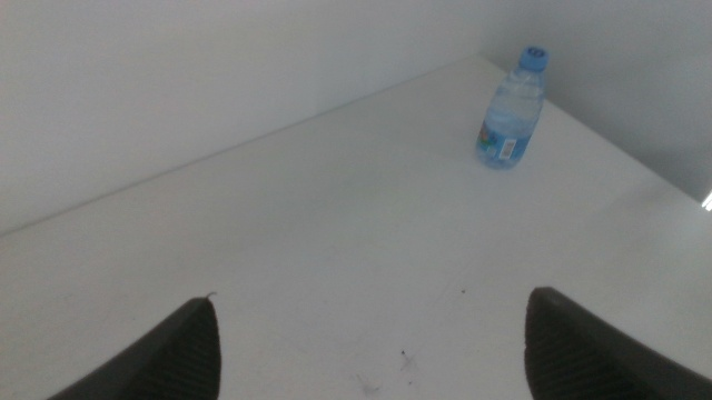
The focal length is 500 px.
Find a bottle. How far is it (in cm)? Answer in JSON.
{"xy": [517, 100], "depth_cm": 60.9}
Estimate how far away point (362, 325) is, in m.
0.528
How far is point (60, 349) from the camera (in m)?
0.494
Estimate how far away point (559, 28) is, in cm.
89.6
